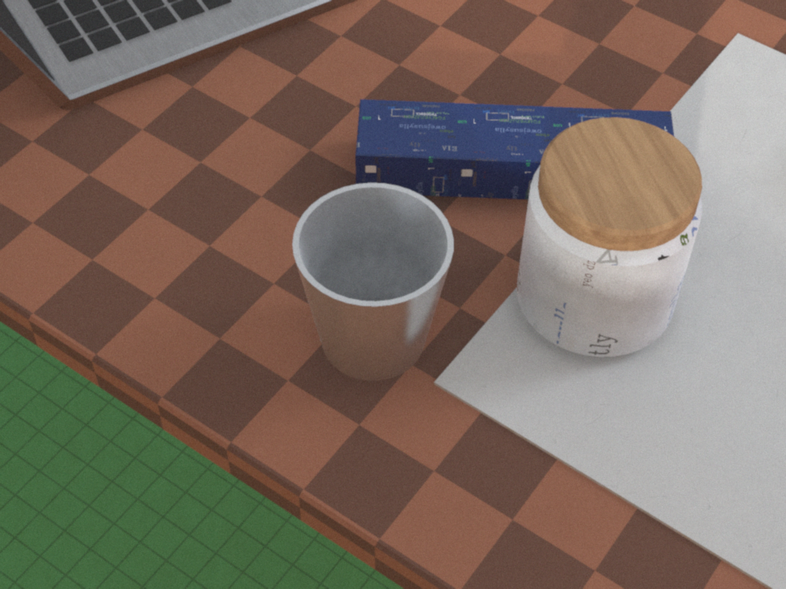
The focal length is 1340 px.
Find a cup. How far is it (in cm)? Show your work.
Location: (373, 265)
Edges: (334, 366), (391, 185)
Apparent size = sqrt((391 - 334)**2 + (366 - 185)**2) = 190 px
Real size ~ 9.8 cm
Depth = focal length * real size / apparent size = 1340 * 9.8 / 190 = 69.1 cm
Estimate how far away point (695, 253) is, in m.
0.742
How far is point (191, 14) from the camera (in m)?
0.843
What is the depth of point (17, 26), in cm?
81.1
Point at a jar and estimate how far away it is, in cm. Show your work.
Location: (608, 235)
Edges: (575, 352), (637, 120)
Apparent size = sqrt((637 - 575)**2 + (352 - 120)**2) = 240 px
Real size ~ 12.2 cm
Depth = focal length * real size / apparent size = 1340 * 12.2 / 240 = 68.1 cm
